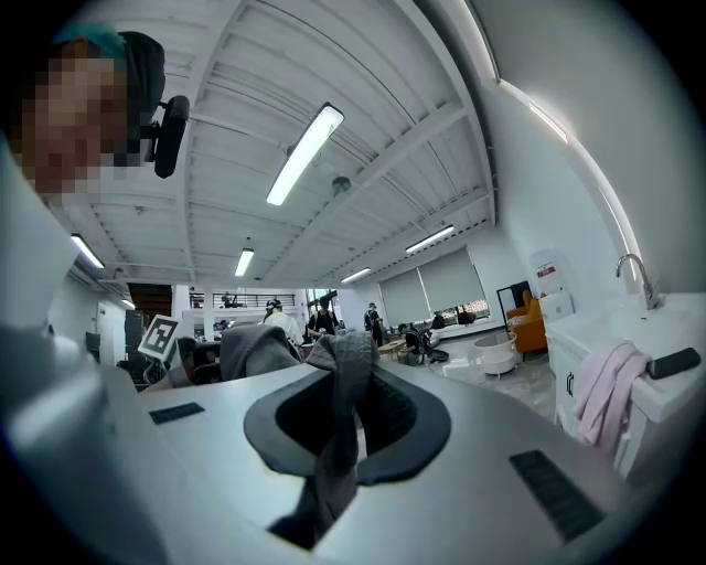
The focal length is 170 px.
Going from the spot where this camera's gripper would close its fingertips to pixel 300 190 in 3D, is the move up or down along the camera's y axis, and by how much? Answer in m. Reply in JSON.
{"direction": "up", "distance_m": 1.269}

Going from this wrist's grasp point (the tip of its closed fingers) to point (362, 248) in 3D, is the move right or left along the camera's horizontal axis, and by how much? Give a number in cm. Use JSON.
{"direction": "right", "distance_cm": 27.8}

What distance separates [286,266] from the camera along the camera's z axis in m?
4.248

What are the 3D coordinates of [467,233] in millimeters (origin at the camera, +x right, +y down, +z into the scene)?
(3234, -1268, 4063)

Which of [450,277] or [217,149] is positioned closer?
[217,149]

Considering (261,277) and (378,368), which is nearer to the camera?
(378,368)

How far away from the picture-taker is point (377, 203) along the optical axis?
266.0 cm

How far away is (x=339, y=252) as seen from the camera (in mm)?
4172

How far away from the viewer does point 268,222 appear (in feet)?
8.377

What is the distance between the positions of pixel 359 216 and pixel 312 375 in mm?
3071

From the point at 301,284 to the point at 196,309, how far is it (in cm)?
322.6

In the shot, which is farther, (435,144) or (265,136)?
(435,144)

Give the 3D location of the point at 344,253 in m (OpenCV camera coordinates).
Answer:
(-0.186, -0.661, 4.315)

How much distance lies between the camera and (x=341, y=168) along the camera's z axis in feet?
6.081

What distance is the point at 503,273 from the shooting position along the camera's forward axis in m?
3.372

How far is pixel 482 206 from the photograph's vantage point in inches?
121.30

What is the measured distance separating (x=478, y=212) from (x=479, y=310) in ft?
8.775

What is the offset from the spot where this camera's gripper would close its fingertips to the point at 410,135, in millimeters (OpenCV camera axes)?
(635, -1580, 1292)

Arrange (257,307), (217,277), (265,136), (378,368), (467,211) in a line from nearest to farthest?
1. (378,368)
2. (265,136)
3. (467,211)
4. (217,277)
5. (257,307)

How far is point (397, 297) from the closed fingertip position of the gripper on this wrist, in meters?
5.706

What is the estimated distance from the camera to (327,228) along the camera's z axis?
10.126 ft

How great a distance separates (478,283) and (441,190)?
299.3 cm

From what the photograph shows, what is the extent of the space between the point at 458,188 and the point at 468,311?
136.23 inches

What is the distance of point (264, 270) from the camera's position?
14.013 feet

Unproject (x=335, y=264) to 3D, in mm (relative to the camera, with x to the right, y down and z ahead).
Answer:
(-471, -422, 4891)

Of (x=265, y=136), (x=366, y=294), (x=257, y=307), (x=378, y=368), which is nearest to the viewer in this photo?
(x=378, y=368)

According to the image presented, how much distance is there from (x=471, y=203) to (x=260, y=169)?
3.540 meters
